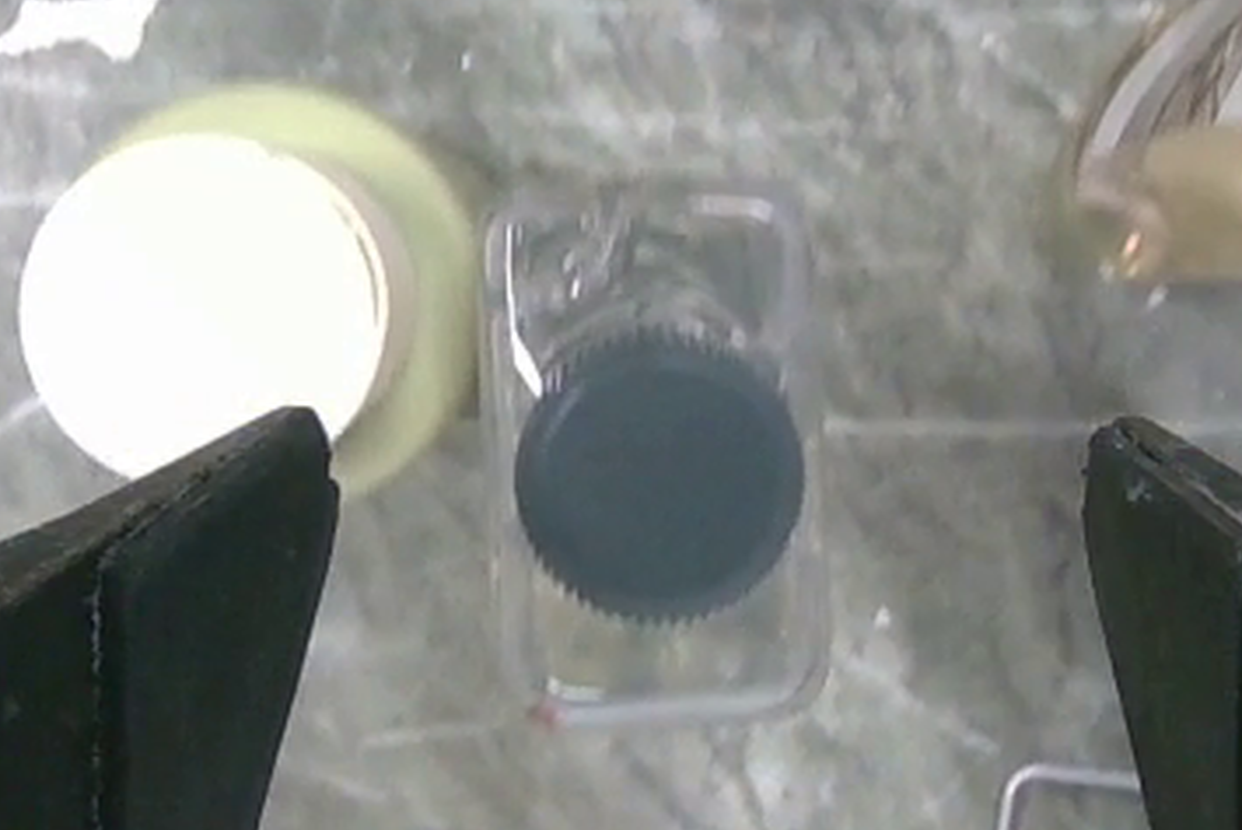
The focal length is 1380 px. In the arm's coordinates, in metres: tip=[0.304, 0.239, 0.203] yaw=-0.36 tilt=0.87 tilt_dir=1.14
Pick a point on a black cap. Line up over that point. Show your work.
Black cap: pixel (659, 453)
Where the gripper would land: (723, 408)
Error right in the image ≈ -0.008 m
Error up in the image ≈ -0.005 m
Image right, in the arm's axes = (cos(yaw), sin(yaw)) = (cos(-0.36), sin(-0.36)) = (0.936, -0.352)
Image up, in the arm's axes = (-sin(yaw), cos(yaw)) = (0.352, 0.936)
Move = error right × image right + error up × image up = -0.008 × (0.936, -0.352) + (-0.005) × (0.352, 0.936) = (-0.009, -0.002) m
Goal = tip + move = (0.304, 0.239) + (-0.009, -0.002) = (0.295, 0.237) m
Length of the move = √((-0.009)² + (-0.002)²) = 0.009 m
Lined up already (within 0.02 m)? 0.009 < 0.02, so yes
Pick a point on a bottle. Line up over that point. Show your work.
Bottle: pixel (645, 365)
Where the gripper would land: (723, 408)
Error right in the image ≈ -0.010 m
Error up in the image ≈ 0.006 m
Image right, in the arm's axes = (cos(yaw), sin(yaw)) = (cos(-0.36), sin(-0.36)) = (0.936, -0.352)
Image up, in the arm's axes = (-sin(yaw), cos(yaw)) = (0.352, 0.936)
Move = error right × image right + error up × image up = -0.010 × (0.936, -0.352) + 0.006 × (0.352, 0.936) = (-0.007, 0.009) m
Goal = tip + move = (0.304, 0.239) + (-0.007, 0.009) = (0.297, 0.248) m
Length of the move = √((-0.007)² + 0.009²) = 0.011 m
Lined up already (within 0.02 m)? 0.011 < 0.02, so yes
